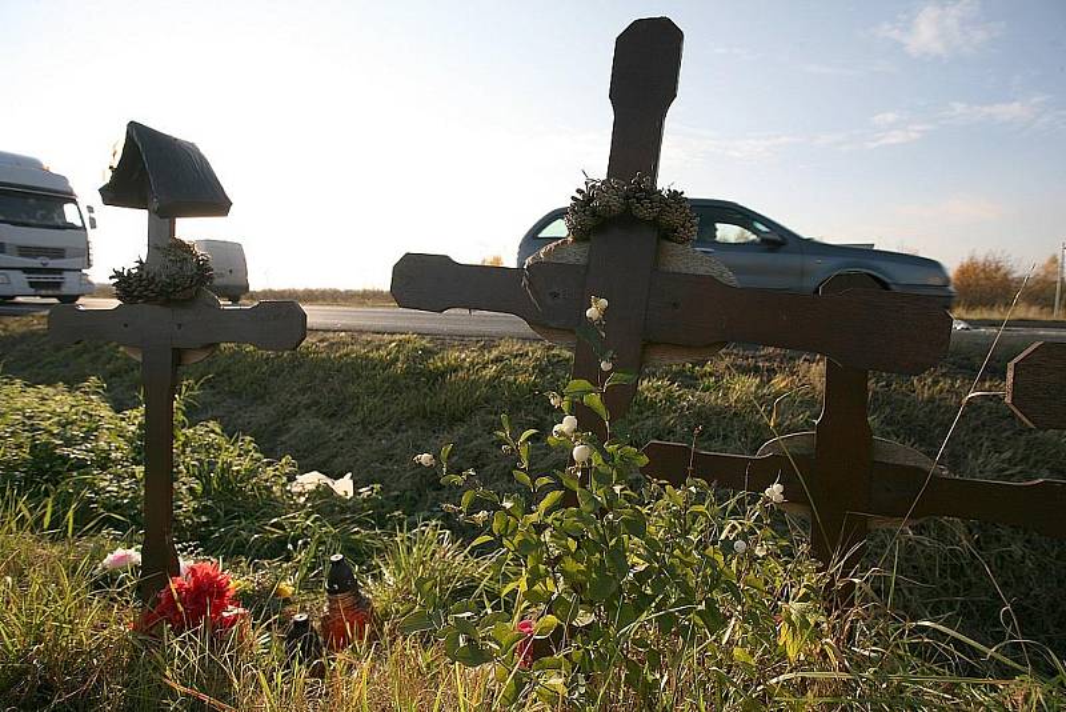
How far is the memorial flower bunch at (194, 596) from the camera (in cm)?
263.3
